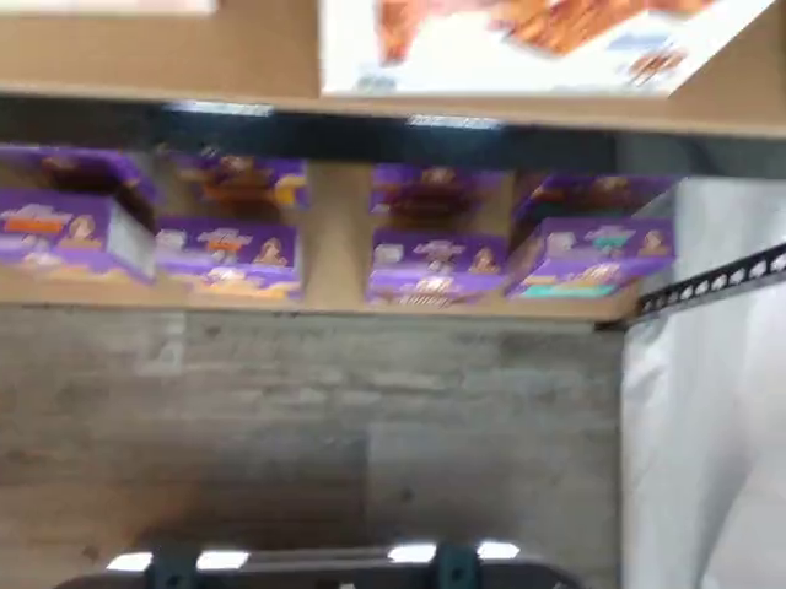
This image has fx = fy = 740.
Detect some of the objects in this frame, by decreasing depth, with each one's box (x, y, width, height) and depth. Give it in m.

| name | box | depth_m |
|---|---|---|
| purple snack box | [513, 174, 166, 48] | 0.868 |
| purple snack box | [370, 163, 132, 51] | 0.845 |
| purple snack box | [171, 153, 138, 57] | 0.832 |
| purple snack box | [0, 145, 162, 60] | 0.804 |
| purple snack box | [506, 217, 169, 81] | 0.760 |
| purple snack box | [367, 229, 139, 78] | 0.745 |
| purple snack box | [156, 217, 145, 82] | 0.729 |
| purple snack box | [0, 189, 155, 93] | 0.715 |
| white food box | [321, 0, 454, 97] | 0.252 |

